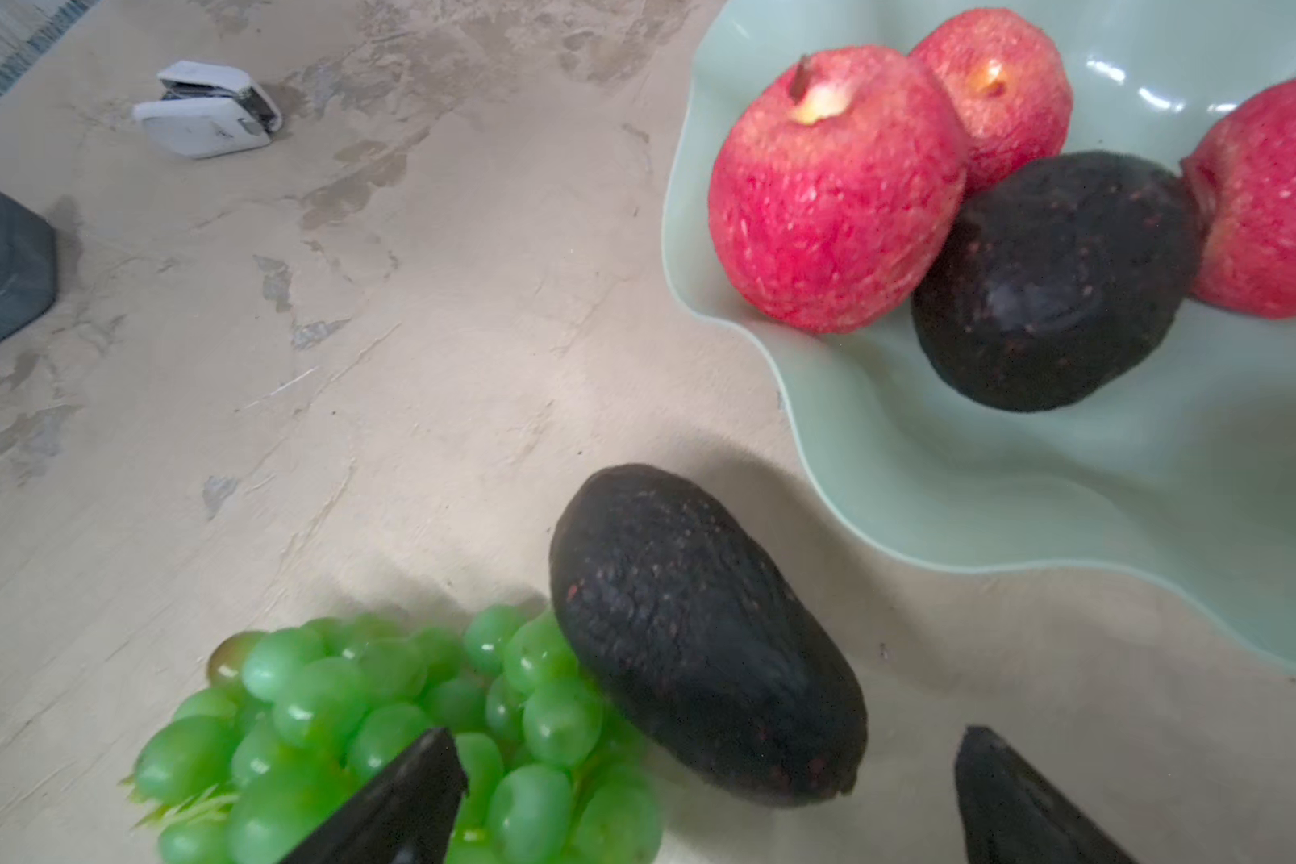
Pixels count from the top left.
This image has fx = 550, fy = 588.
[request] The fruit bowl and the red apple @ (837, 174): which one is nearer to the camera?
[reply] red apple
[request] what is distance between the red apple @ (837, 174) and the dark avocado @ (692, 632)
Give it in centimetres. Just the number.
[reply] 9.3
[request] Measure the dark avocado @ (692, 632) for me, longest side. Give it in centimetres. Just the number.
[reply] 8.8
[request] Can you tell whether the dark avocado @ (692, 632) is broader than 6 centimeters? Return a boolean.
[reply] false
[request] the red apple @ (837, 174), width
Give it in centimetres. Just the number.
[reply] 5.1
